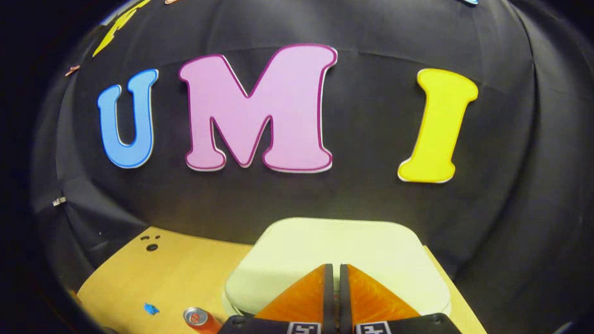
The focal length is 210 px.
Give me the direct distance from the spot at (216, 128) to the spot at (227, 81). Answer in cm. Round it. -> 12 cm
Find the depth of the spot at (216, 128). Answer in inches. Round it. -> 17 in
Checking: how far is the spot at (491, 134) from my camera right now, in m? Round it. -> 0.33 m
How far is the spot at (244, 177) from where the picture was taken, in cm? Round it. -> 47 cm
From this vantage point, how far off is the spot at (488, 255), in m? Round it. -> 0.39 m
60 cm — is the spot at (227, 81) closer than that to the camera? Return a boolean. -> true
